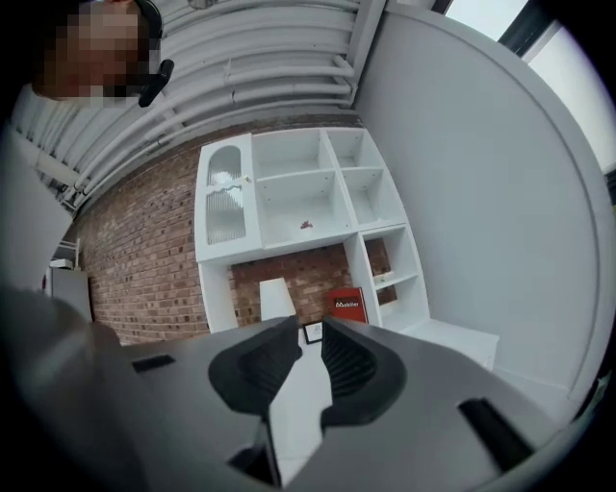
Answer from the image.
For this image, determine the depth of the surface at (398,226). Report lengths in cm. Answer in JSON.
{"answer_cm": 65.0}
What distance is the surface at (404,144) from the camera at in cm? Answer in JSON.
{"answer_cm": 82.6}
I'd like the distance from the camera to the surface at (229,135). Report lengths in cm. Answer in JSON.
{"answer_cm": 103.8}
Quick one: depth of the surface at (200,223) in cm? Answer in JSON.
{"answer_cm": 54.7}
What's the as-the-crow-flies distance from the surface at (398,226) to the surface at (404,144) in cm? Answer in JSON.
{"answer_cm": 71.4}
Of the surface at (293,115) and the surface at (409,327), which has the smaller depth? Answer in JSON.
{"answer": "surface at (409,327)"}
